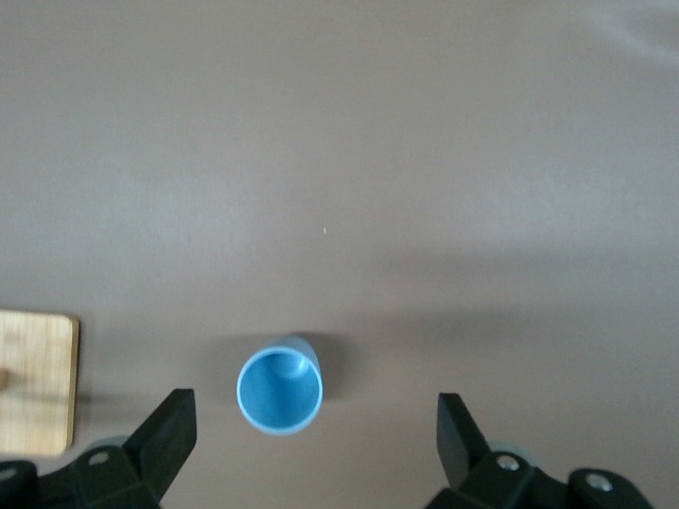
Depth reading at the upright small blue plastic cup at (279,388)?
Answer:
The depth at the upright small blue plastic cup at (279,388) is 0.457 metres.
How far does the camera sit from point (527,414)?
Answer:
The camera sees point (527,414) at a depth of 0.487 metres.
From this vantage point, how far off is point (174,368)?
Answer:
From where the picture was taken, point (174,368) is about 0.471 metres away.
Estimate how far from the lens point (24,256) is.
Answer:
From the viewpoint of this photo, point (24,256) is 0.459 metres away.
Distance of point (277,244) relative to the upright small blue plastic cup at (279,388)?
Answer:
The segment joining the upright small blue plastic cup at (279,388) and point (277,244) has a length of 0.161 metres.
